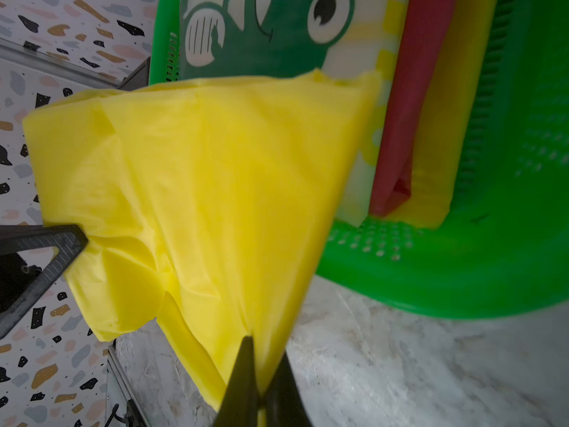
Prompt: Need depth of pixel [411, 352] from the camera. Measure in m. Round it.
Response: 0.20

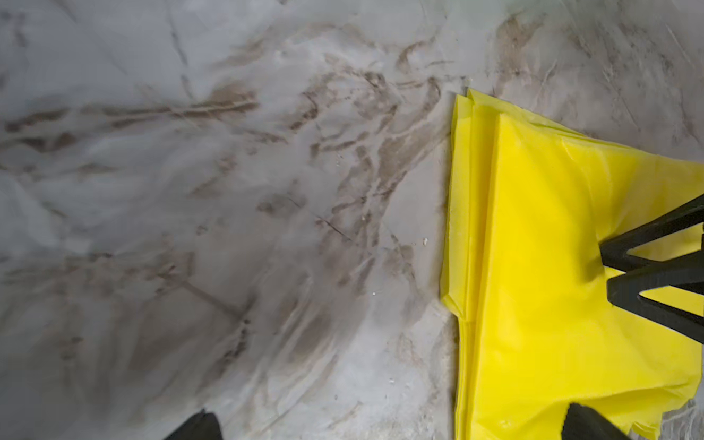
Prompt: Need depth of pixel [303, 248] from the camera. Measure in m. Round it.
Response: 0.16

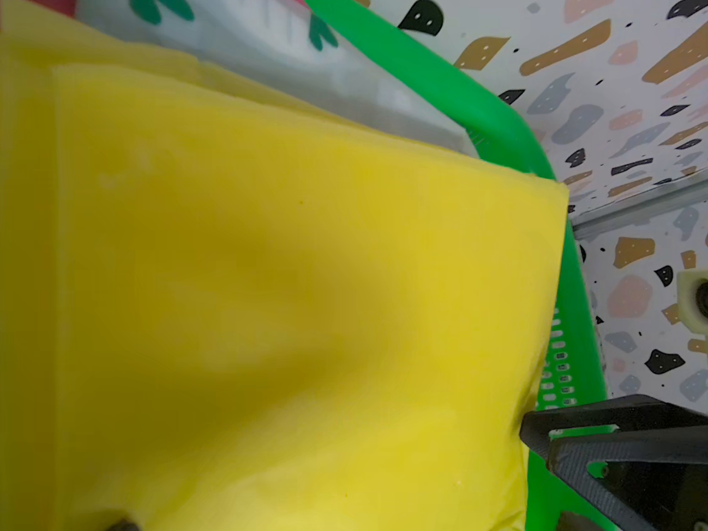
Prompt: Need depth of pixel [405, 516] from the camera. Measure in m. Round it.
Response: 0.15

